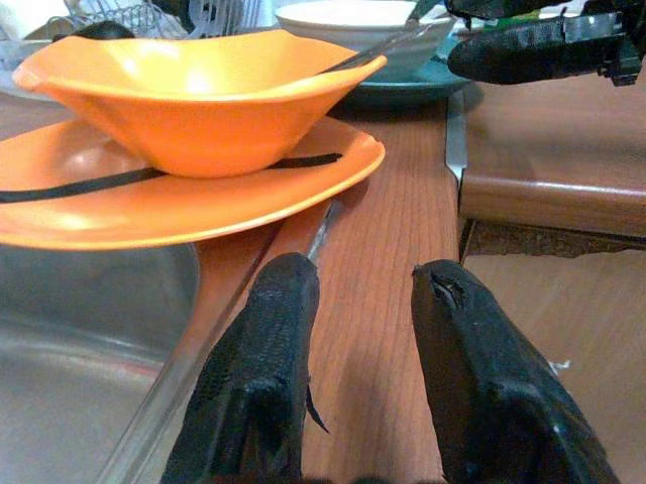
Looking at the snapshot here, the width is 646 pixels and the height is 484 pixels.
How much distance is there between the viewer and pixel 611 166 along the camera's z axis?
261 millimetres

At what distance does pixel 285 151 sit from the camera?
225 millimetres

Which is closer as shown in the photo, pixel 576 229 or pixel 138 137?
pixel 138 137

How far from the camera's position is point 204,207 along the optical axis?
187mm

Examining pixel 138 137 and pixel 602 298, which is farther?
pixel 602 298

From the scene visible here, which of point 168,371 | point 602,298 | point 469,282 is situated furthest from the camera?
point 602,298

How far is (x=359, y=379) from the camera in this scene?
12.9cm

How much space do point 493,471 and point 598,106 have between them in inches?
14.68

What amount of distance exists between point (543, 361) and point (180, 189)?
184mm

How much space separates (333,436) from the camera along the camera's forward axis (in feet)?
0.375

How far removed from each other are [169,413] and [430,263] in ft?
0.281

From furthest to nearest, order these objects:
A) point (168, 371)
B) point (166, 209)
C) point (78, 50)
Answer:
1. point (78, 50)
2. point (166, 209)
3. point (168, 371)

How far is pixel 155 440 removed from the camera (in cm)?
10.9

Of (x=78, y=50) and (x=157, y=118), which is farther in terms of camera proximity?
(x=78, y=50)

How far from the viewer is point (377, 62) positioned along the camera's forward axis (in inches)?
7.34

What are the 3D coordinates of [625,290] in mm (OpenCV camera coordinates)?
(216, 36, 300)

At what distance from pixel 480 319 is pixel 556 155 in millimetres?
248

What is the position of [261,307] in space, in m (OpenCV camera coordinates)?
(-0.012, 0.012, 0.073)

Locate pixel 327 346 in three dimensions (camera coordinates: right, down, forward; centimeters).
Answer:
(-0.1, 3.6, 13.9)

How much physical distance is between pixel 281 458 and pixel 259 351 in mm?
17

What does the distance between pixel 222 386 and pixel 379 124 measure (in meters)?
0.267

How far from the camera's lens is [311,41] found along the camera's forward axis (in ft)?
0.914

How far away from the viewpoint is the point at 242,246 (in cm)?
18.0
